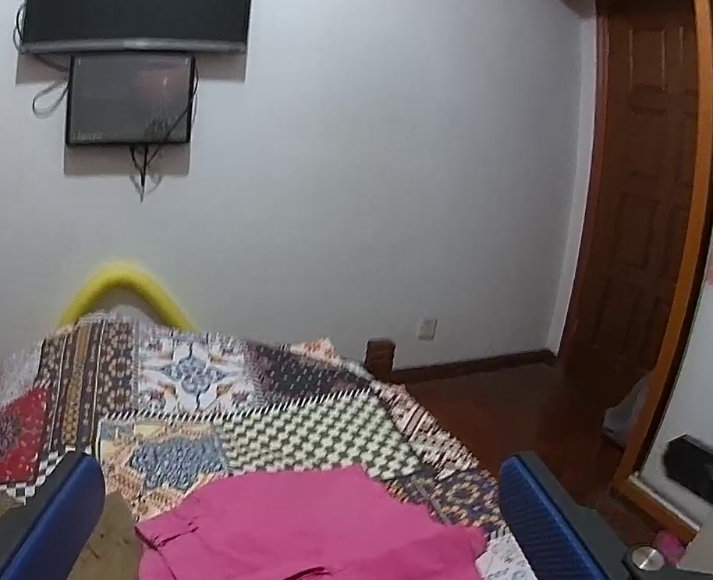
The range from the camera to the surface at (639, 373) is 6 feet.
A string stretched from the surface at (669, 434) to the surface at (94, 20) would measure 7 feet.
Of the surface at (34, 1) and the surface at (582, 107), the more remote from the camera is the surface at (582, 107).
